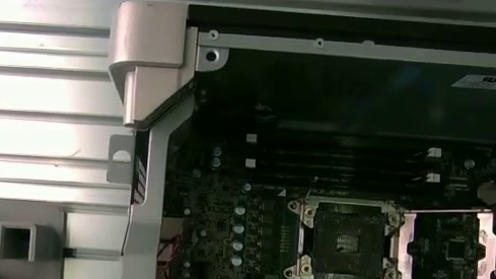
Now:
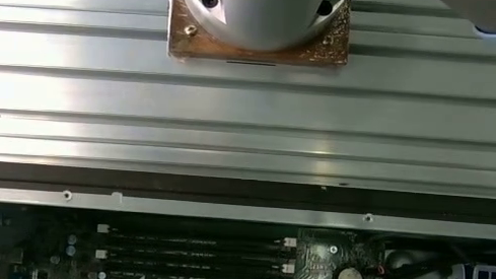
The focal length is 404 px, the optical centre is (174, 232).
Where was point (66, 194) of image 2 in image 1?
[319, 41]
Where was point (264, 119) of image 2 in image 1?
hidden
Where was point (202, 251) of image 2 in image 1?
[342, 164]
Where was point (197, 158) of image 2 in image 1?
hidden
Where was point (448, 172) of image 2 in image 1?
out of view
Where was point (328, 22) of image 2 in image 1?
out of view
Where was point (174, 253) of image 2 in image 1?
[315, 166]
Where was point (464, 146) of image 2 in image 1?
out of view
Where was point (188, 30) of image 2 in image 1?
out of view
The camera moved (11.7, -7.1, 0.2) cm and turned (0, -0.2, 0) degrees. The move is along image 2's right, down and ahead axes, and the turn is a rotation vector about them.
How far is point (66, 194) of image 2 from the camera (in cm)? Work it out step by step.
Match in image 1: (319, 41)
Lens distortion: small
Without the rotation = (319, 41) rotated by (0, 0.2, 0) degrees = (321, 41)
Shift in x = 321 - 66 = 255 px
Pixels from centre = 321 - 174 = 147 px
Depth = (focal length * move right - pixels from centre * move ahead) / shift = (404 * 11.7 - 147 * 0.2) / 255 = (4726.8 - 29.4) / 255 = 4697.4 / 255 = 18.4 cm
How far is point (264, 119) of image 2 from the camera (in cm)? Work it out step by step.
Match in image 1: hidden, so can't triangulate
Depth by eye ≈ 35.8 cm
